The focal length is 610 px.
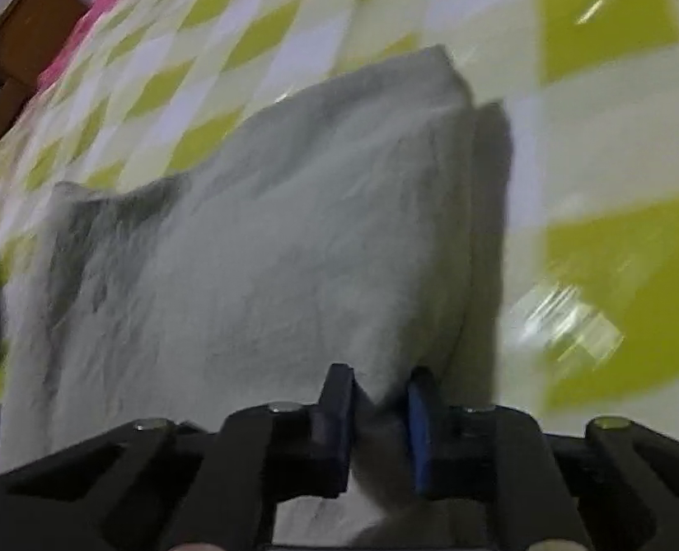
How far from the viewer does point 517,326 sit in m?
0.166

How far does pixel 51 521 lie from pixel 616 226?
15.3 centimetres

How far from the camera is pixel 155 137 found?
40.0 cm

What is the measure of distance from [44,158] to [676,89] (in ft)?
2.037

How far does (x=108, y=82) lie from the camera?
0.556 m

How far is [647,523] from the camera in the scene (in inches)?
2.46

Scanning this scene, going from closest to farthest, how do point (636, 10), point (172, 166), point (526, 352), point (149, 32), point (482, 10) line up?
point (526, 352), point (636, 10), point (482, 10), point (172, 166), point (149, 32)

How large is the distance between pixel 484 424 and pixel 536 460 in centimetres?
1.8

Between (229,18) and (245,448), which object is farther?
(229,18)

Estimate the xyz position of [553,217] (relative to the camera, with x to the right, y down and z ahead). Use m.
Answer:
(0.063, -0.017, 0.174)

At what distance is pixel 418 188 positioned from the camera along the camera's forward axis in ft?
0.547

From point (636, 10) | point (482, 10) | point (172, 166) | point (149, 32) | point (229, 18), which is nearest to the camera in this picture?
point (636, 10)

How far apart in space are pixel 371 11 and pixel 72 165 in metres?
0.327

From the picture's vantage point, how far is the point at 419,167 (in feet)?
0.557

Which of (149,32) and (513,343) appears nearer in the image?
(513,343)

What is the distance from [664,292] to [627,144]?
0.051m

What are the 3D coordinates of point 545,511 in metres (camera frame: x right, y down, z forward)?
(0.024, 0.028, 0.066)

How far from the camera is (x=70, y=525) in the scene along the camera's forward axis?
0.063 m

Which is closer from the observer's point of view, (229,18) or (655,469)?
(655,469)

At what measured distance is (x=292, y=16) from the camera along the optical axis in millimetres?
379

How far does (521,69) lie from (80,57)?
0.648m

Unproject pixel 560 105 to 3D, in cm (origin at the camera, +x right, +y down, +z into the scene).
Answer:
(7.5, -5.8, 19.4)

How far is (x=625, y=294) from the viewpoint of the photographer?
0.488 ft
